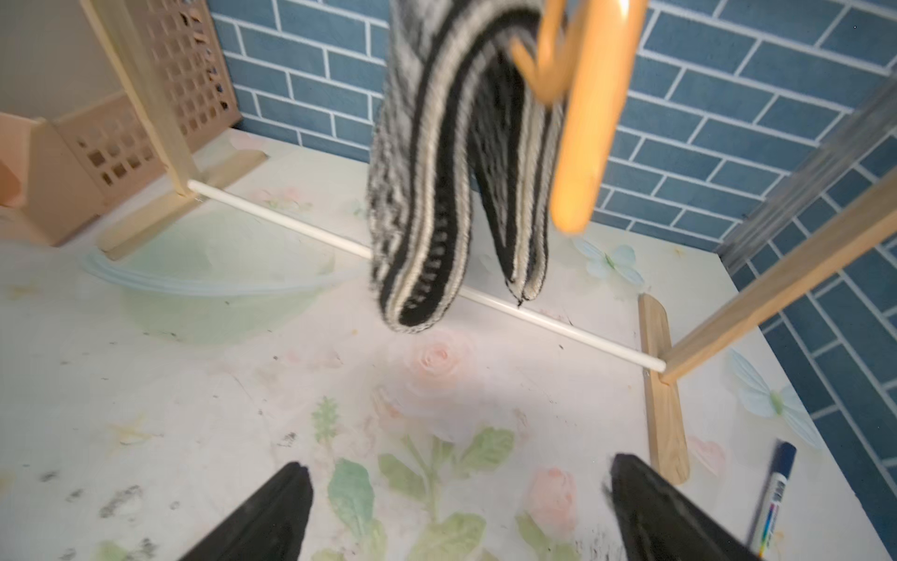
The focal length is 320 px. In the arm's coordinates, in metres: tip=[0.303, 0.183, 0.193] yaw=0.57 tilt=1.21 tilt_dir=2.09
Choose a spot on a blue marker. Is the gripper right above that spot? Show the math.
Blue marker: pixel (786, 450)
Where the gripper would land: (416, 548)
Gap right in the image ≈ 0.380 m
Gap up in the image ≈ 0.085 m
Image right, in the arm's axes = (cos(yaw), sin(yaw)) = (cos(0.57), sin(0.57)) = (0.842, 0.540)
Image up, in the arm's axes = (-sin(yaw), cos(yaw)) = (-0.540, 0.842)
Move = gap right × image right + gap up × image up = 0.380 × (0.842, 0.540) + 0.085 × (-0.540, 0.842) = (0.274, 0.277) m
Target = tip + move = (0.303, 0.183) + (0.274, 0.277) = (0.577, 0.460) m
Distance to move = √(0.274² + 0.277²) = 0.390 m
Lined up (within 0.02 m)? 0.390 ≥ 0.02, so no
